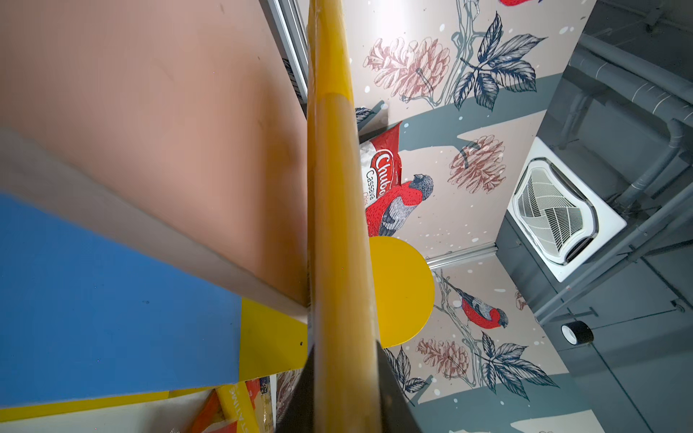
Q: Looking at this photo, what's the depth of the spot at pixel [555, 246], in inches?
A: 88.3
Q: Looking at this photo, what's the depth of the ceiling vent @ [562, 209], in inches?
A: 81.1
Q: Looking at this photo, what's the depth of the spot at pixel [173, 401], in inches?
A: 18.5
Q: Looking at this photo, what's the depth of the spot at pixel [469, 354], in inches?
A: 32.6
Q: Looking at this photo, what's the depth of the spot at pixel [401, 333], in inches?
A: 17.0
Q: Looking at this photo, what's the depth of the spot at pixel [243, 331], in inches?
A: 19.4
